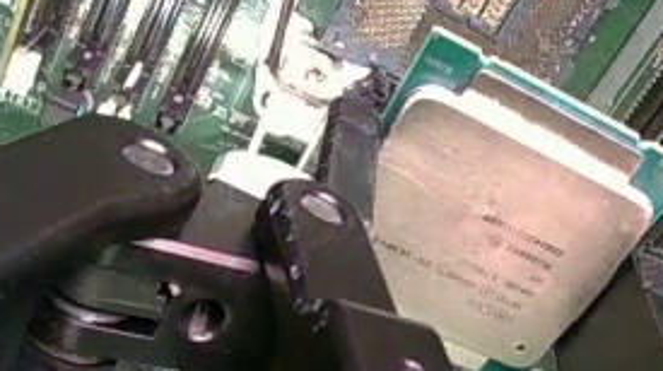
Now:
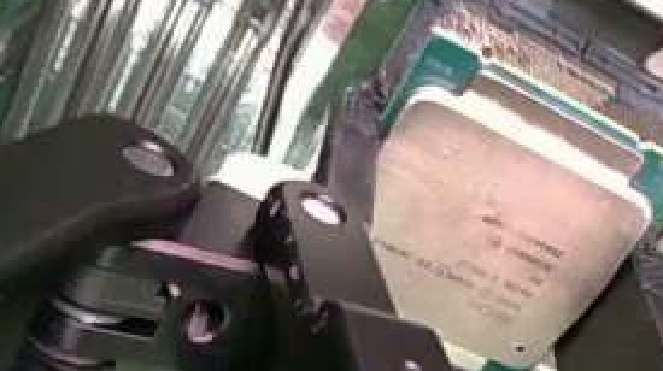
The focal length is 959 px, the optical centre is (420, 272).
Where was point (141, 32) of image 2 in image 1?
out of view
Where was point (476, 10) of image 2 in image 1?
out of view
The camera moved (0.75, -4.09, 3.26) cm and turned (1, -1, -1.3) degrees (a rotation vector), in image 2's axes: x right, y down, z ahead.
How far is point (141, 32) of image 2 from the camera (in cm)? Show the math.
Match in image 1: out of view, so can't triangulate
Depth: about 15.1 cm
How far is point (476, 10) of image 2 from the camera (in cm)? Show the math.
Match in image 1: out of view, so can't triangulate
Depth: about 14.8 cm
